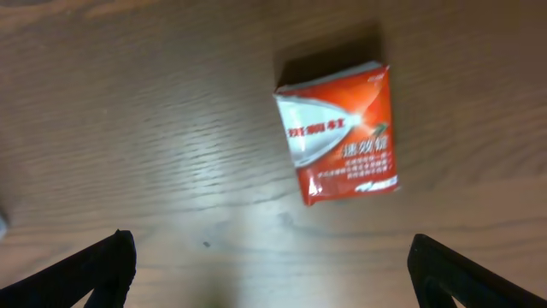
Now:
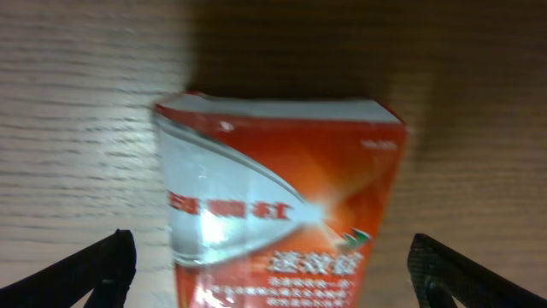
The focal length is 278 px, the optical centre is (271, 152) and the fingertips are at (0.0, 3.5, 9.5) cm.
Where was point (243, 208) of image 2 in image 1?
[323, 126]
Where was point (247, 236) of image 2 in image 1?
[328, 141]
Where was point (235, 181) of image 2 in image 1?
[316, 114]
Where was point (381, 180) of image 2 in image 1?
[381, 93]
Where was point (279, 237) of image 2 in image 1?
[343, 136]
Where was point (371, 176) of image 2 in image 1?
[376, 93]
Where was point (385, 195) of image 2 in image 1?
[386, 100]
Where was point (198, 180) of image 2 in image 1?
[300, 118]
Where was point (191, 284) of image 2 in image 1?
[306, 176]
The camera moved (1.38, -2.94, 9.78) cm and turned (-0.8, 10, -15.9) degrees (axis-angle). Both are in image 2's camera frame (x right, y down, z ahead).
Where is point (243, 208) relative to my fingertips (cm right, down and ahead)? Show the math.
Same point in image 1: (323, 126)
Lens distortion: small
Without the rotation = (323, 126) rotated by (0.8, -10, 15.9) degrees = (280, 131)
Shift in y = 131 − 208 = -77 px
Pixels from centre = 131 − 152 = -21 px
Depth = (focal length × move down − pixels from centre × move ahead) ÷ shift = (278 × (-2.94) − (-21) × 9.78) ÷ (-77) = (-817.32 − (-205.38)) ÷ (-77) = -611.94 ÷ (-77) = 7.9 cm
Right of the camera = (x − centre x) × depth ÷ focal length = (243 − 271) × 7.9 ÷ 278 = -0.8 cm
Down from the camera = (y − centre y) × depth ÷ focal length = (208 − 152) × 7.9 ÷ 278 = 1.6 cm
From the fingertips = (right, down, depth) − fingertips = (-0.8, 1.6, 7.9) − (0.0, 3.5, 9.5) = (-0.8, -1.9, -1.6) cm
Would the fingertips close on that exact spot? no
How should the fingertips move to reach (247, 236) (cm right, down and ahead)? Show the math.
Same point in image 1: (328, 141)
Lens distortion: small
Without the rotation = (328, 141) rotated by (0.8, -10, 15.9) degrees = (281, 147)
Shift in y = 147 − 236 = -89 px
Pixels from centre = 147 − 152 = -5 px
Depth = (focal length × move down − pixels from centre × move ahead) ÷ shift = (278 × (-2.94) − (-5) × 9.78) ÷ (-89) = (-817.32 − (-48.9)) ÷ (-89) = -768.42 ÷ (-89) = 8.6 cm
Right of the camera = (x − centre x) × depth ÷ focal length = (247 − 271) × 8.6 ÷ 278 = -0.7 cm
Down from the camera = (y − centre y) × depth ÷ focal length = (236 − 152) × 8.6 ÷ 278 = 2.6 cm
From the fingertips = (right, down, depth) − fingertips = (-0.7, 2.6, 8.6) − (0.0, 3.5, 9.5) = (-0.7, -0.9, -0.9) cm
Would the fingertips close on that exact spot? maybe
